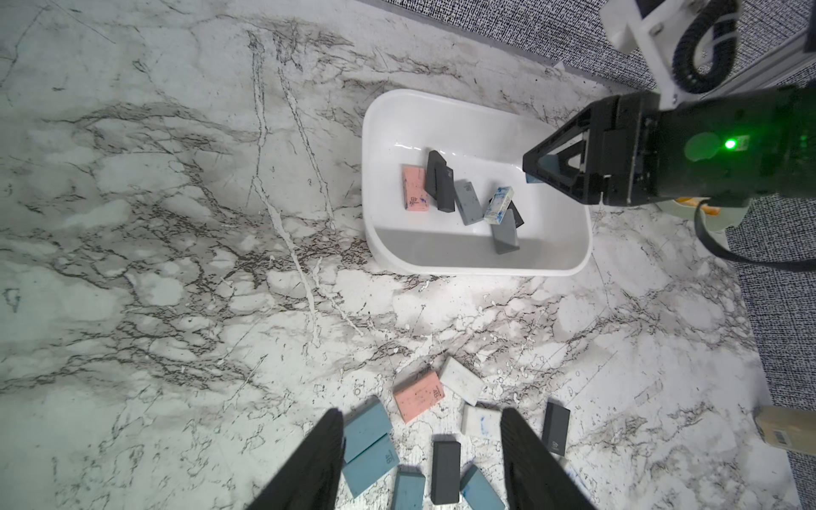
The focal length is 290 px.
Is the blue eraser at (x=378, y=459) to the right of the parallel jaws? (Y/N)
N
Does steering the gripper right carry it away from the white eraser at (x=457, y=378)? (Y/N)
N
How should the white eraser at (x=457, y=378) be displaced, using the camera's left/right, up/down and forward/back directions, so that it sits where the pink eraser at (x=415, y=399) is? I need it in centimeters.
4.0 to the left / 1.1 down / 1.7 back
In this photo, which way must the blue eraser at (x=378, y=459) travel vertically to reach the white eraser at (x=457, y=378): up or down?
up
